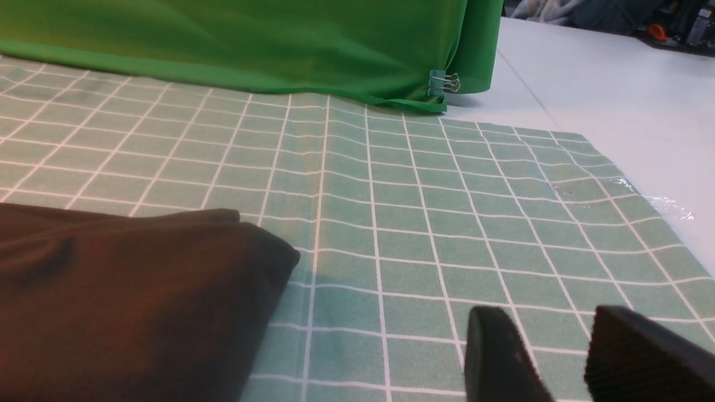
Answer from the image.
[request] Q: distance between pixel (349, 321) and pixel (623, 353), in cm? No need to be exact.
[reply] Looks like 25 centimeters.
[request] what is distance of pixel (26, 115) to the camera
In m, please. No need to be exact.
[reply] Somewhere near 0.50 meters.
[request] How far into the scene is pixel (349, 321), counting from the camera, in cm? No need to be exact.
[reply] It's roughly 33 centimeters from the lens.
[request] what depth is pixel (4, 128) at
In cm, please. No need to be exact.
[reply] About 47 centimeters from the camera.
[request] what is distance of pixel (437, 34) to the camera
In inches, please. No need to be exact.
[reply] 24 inches from the camera.
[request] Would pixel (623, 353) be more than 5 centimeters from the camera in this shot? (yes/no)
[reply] Yes
